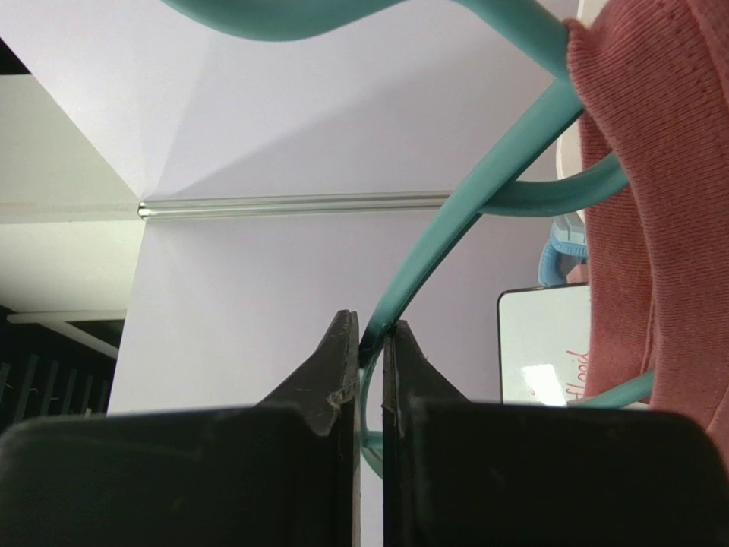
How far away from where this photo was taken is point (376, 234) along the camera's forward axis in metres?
1.051

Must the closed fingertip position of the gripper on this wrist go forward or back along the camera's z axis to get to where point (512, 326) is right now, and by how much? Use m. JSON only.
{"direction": "forward", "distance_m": 0.653}

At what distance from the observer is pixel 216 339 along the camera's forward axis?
3.250 feet

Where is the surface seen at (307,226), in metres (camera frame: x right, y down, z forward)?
(-0.121, -0.101, 1.063)

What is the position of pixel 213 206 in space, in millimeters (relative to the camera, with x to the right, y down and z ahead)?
(-329, -147, 1075)

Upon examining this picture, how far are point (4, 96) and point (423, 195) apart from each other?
1196 millimetres

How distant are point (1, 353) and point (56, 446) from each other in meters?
2.499

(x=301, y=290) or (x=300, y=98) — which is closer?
(x=300, y=98)

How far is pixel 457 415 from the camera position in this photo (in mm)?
35

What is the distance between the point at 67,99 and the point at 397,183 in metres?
0.614

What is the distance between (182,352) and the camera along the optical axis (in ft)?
3.232

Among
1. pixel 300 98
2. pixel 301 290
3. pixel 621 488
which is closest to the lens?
pixel 621 488

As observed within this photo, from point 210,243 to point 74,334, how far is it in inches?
66.34

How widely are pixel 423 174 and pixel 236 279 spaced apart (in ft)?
1.458

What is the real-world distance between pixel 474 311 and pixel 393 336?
895 mm

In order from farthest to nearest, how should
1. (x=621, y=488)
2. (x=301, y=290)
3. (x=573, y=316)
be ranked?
(x=301, y=290) > (x=573, y=316) > (x=621, y=488)

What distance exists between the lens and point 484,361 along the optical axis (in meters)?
0.953

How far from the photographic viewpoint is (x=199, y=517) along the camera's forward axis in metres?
0.031

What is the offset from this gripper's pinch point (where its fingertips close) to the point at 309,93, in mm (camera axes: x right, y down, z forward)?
(-94, -314, 658)

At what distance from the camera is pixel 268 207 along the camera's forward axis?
106.6 cm

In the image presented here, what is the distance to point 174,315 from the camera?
1.013 metres

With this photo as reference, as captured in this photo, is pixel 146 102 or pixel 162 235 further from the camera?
pixel 162 235

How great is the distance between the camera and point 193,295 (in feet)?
3.365

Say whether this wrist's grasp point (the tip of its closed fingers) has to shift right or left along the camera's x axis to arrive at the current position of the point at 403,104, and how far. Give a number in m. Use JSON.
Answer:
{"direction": "right", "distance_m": 0.064}

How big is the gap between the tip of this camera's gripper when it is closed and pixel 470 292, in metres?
0.880

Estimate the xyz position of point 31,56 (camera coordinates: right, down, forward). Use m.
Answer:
(-0.517, -0.338, 0.768)

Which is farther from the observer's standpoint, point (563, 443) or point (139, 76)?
point (139, 76)
